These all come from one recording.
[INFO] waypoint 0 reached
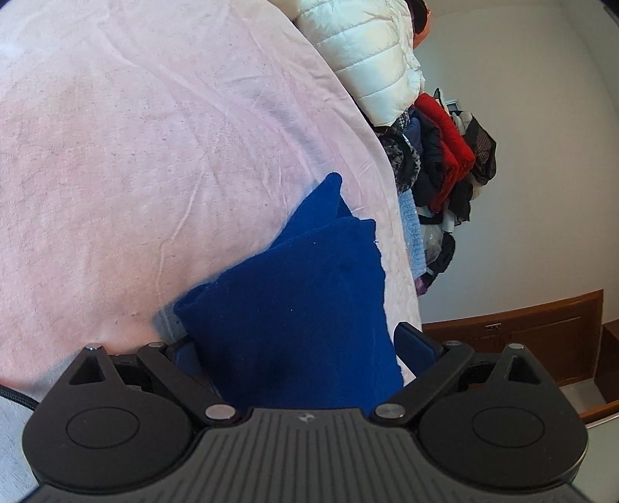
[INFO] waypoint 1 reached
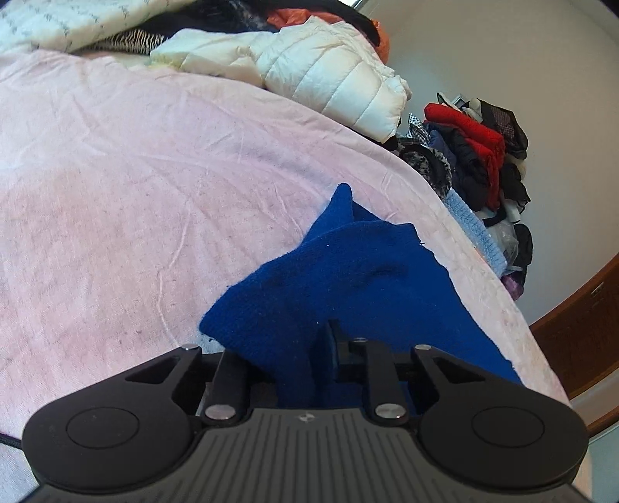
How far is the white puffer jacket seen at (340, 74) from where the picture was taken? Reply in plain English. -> The camera is 425 millimetres from the white puffer jacket seen at (340, 74).
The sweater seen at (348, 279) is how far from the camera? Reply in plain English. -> The depth is 181 millimetres.
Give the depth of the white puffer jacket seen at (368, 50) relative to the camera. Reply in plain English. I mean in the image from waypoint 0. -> 372 millimetres, roughly.
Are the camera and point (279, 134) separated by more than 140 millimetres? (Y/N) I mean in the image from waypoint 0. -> Y
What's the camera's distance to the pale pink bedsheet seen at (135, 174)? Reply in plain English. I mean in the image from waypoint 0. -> 110 millimetres.
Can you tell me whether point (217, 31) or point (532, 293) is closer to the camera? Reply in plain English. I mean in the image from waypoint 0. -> I'd say point (217, 31).
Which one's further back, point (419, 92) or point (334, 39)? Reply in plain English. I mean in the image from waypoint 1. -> The farther one is point (419, 92).
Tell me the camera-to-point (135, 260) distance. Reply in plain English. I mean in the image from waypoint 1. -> About 127 millimetres.
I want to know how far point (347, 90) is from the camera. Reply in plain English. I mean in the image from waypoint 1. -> 429 millimetres.
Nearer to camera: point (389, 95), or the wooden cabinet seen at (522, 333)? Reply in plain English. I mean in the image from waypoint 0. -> Going with point (389, 95).
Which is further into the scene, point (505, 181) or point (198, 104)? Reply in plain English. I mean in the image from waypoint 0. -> It's point (505, 181).
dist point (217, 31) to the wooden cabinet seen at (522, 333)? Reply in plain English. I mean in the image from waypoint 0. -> Around 2549 millimetres, point to point.
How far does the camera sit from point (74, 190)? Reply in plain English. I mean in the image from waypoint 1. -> About 121 millimetres.
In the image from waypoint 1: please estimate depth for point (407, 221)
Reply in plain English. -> The camera is 356 millimetres from point (407, 221).
